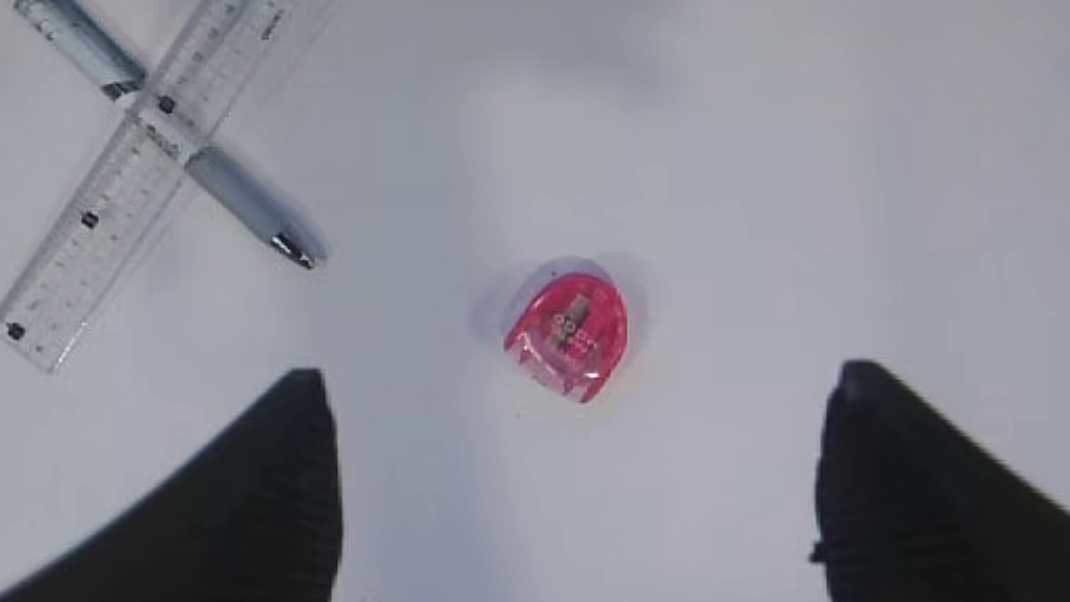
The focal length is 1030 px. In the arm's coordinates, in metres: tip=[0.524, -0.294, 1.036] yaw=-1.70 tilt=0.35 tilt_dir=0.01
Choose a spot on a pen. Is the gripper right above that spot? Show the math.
Pen: at (57, 17)
Where the gripper would land: (593, 194)
Offset right in the image ~ -0.188 m
Offset up in the image ~ 0.062 m
Image right, in the arm's axes = (cos(yaw), sin(yaw)) = (cos(-1.70), sin(-1.70)) = (-0.129, -0.992)
Image up, in the arm's axes = (-sin(yaw), cos(yaw)) = (0.992, -0.129)
Move = offset right * image right + offset up * image up = -0.188 * (-0.129, -0.992) + 0.062 * (0.992, -0.129) = (0.086, 0.178) m
New position = tip + move = (0.524, -0.294) + (0.086, 0.178) = (0.610, -0.116) m
Distance to move = sqrt(0.086**2 + 0.178**2) = 0.198 m
Lined up (within 0.02 m)? 0.198 >= 0.02, so no
